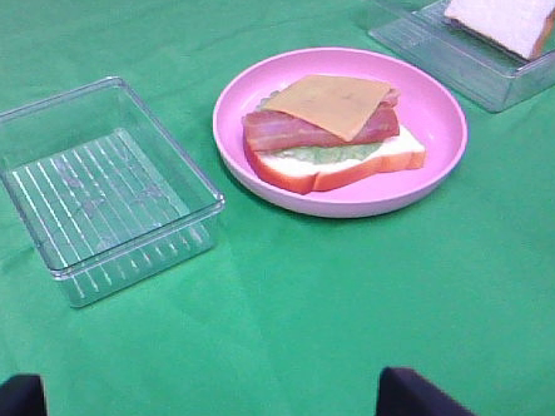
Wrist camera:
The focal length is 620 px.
**Question:** Is the sandwich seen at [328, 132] wider than what fits between fingers that open to 4 inches? Return a boolean.
**Answer:** True

**Question:** The thin yellow cheese square stays put; if you carried the round pink plate seen at [429, 109] there, would you move it right or left across the image?
**Answer:** Left.

**Question:** If the robot picked up the bread slice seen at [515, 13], which way would it have to carry it in the image to reach the round pink plate seen at [429, 109], down or up?
**Answer:** Down.

**Question:** Is the sandwich to the right of the round pink plate seen at [429, 109] or to the left of it, in the image?
**Answer:** Left.

**Question:** For a robot that picked up the bread slice, which way would it carry it to reach the round pink plate seen at [429, 109], left or right in the frame?
**Answer:** Left.

**Question:** If someone slid the sandwich over to the bread slice, would it travel up or down in the frame?
**Answer:** Up.

**Question:** Ignoring left and right, is the bread slice up or down from the thin yellow cheese square in the picture?
**Answer:** Up.

